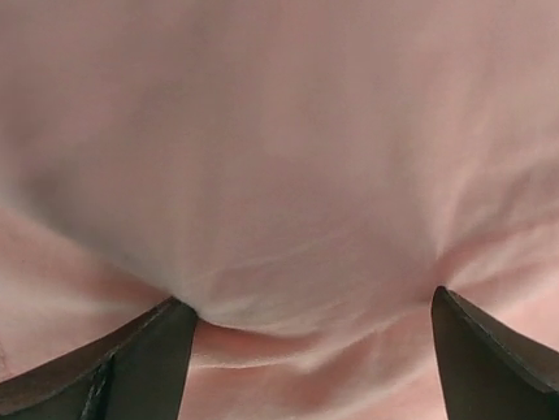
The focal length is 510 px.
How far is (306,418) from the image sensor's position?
0.170 metres

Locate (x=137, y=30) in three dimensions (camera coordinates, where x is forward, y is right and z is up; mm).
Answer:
(112, -30, 38)

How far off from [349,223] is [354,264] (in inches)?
0.52

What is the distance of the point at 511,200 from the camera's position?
137 millimetres

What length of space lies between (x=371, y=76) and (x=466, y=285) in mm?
71

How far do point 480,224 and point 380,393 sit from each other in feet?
0.229

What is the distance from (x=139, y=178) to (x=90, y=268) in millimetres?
30

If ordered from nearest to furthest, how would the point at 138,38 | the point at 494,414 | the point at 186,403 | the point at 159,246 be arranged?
the point at 494,414, the point at 138,38, the point at 159,246, the point at 186,403

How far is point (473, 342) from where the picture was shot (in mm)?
105

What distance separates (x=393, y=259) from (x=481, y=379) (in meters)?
0.048

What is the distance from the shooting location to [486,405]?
3.83 inches

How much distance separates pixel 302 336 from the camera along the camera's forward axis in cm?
15.3

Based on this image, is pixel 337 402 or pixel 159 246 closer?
pixel 159 246

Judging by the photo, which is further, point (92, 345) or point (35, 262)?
point (35, 262)

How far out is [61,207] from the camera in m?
0.128

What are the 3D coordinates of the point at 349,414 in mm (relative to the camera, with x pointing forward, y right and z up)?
(176, 25, -73)

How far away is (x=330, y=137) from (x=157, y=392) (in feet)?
0.237

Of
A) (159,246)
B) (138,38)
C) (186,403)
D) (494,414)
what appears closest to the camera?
(494,414)

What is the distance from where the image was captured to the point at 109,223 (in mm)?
131

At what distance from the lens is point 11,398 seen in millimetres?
75

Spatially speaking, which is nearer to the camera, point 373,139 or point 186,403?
point 373,139

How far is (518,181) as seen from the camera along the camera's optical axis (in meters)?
0.135

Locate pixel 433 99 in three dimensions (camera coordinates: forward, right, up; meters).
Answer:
(0.123, 0.038, 0.027)
